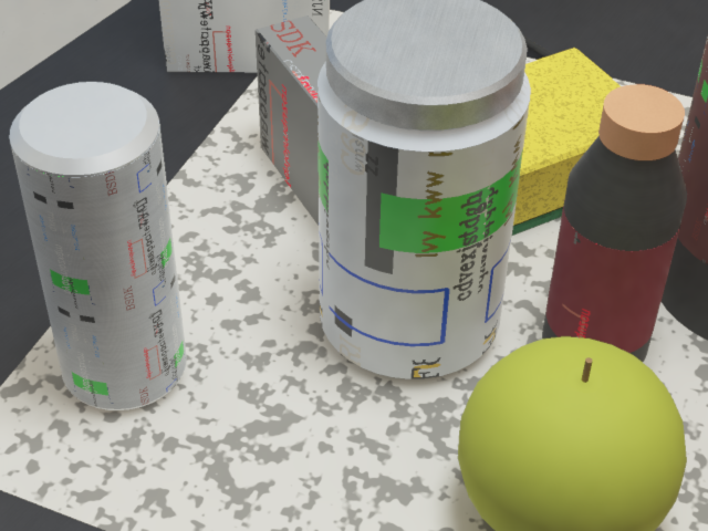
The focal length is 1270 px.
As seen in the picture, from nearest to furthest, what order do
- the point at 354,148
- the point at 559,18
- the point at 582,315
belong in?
the point at 354,148
the point at 582,315
the point at 559,18

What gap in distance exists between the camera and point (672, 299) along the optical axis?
0.567m

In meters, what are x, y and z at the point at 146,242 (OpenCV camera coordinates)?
(-0.077, -0.008, 0.470)

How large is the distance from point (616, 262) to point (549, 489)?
108 millimetres

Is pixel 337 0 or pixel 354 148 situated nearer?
pixel 354 148

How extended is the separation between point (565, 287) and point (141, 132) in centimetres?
18.7

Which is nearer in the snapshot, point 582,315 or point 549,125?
point 582,315

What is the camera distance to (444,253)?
0.486 m

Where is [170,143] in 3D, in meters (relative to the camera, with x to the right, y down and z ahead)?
(-0.095, -0.064, 0.658)

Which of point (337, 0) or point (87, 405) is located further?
point (337, 0)

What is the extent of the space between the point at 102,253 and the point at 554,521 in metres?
0.187

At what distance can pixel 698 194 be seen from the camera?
0.525 m

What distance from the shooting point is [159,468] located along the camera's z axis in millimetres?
506

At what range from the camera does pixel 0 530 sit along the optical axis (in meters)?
0.485

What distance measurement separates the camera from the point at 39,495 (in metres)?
0.496

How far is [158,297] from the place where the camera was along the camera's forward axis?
1.615 ft

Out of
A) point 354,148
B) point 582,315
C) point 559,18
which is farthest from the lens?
point 559,18

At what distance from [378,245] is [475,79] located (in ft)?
0.253

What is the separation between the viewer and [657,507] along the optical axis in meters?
0.440

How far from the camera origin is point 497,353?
55.4cm

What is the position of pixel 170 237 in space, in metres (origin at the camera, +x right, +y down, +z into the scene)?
(-0.071, -0.011, 0.490)

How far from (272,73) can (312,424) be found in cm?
17.7

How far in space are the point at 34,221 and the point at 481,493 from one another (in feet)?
0.620
